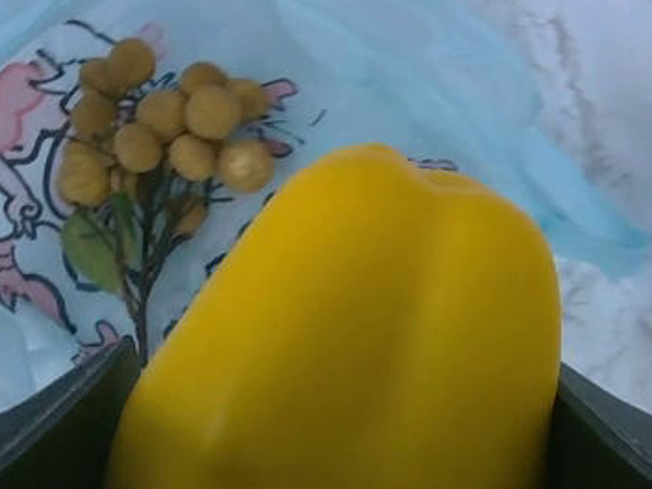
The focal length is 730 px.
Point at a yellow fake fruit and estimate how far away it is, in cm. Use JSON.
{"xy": [323, 488], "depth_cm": 10.2}
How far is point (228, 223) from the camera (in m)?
0.406
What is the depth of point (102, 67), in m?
0.385
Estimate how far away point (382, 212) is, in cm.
10.9
